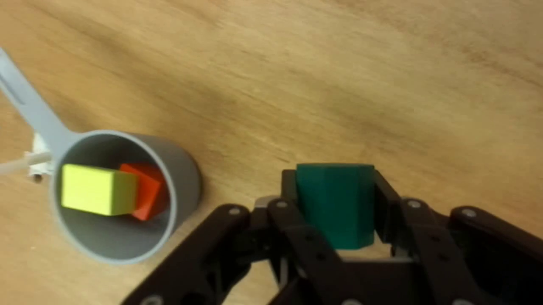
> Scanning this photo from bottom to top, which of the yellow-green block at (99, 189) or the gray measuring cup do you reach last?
the yellow-green block
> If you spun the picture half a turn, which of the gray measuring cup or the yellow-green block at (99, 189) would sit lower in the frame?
the yellow-green block
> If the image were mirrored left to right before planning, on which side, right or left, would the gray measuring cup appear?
right
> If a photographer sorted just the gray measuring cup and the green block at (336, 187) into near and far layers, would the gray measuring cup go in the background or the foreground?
the background
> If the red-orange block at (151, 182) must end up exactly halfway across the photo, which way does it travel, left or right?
right
